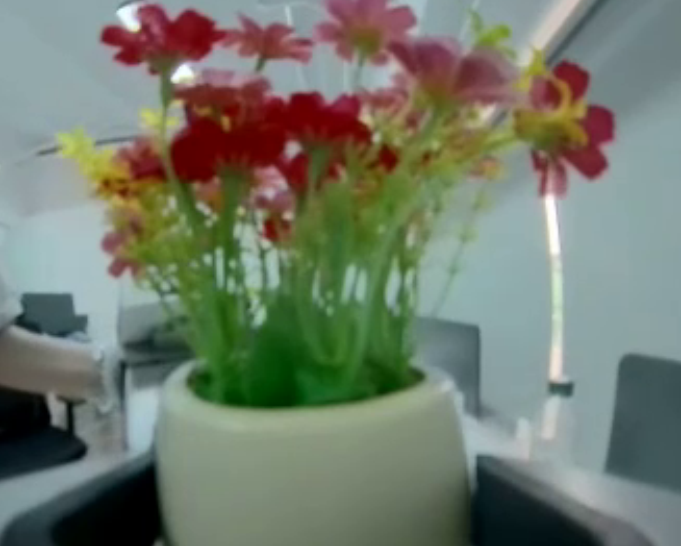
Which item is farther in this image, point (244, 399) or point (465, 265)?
point (465, 265)

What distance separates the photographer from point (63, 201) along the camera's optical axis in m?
3.956

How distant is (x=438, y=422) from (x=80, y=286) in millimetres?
5035

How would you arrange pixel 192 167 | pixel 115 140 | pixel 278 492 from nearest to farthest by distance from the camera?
pixel 278 492, pixel 192 167, pixel 115 140

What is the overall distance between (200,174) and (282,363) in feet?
0.168

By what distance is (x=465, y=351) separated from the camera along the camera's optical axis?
0.764 meters

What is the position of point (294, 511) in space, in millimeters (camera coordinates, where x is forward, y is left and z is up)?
(49, 8, -45)

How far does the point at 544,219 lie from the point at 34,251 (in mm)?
6299

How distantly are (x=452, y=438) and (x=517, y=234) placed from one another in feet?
3.865

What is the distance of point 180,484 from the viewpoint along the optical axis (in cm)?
5.5

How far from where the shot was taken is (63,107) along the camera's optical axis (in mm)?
2825

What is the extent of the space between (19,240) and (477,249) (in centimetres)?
660.6

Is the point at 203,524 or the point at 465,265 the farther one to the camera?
the point at 465,265

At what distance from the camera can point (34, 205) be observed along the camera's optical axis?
397.3 centimetres

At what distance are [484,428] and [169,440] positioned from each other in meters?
0.771

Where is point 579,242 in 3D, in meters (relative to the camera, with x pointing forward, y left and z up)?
(0.729, -0.617, 0.090)

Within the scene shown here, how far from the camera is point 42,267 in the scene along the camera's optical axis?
3.690 metres

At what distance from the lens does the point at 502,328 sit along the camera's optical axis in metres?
1.170

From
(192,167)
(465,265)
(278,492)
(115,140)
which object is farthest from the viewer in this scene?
(115,140)

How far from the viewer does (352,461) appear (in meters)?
0.053

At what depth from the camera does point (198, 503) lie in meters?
0.052

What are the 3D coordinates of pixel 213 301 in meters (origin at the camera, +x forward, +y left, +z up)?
(0.076, 0.032, -0.007)

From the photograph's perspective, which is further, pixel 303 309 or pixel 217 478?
pixel 303 309
